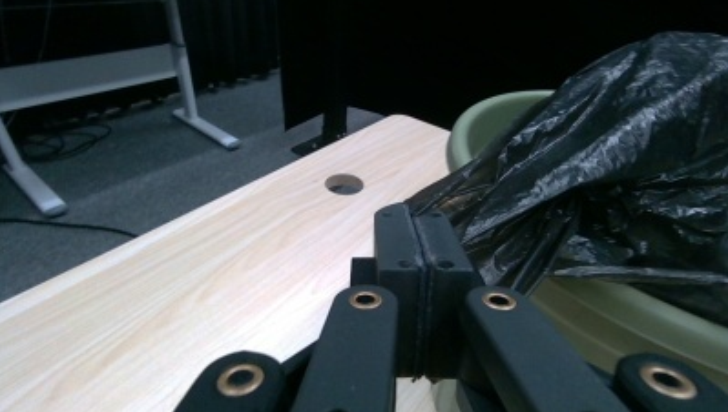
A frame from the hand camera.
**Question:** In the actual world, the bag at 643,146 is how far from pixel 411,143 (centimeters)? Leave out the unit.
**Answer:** 50.4

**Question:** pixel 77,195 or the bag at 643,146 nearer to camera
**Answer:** bag at 643,146

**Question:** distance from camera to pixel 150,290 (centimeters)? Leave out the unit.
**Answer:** 35.1

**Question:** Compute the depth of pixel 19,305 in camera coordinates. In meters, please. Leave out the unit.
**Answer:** 0.327

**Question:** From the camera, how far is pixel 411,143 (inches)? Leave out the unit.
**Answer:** 24.5

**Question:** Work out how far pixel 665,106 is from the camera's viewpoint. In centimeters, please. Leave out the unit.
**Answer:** 13.1

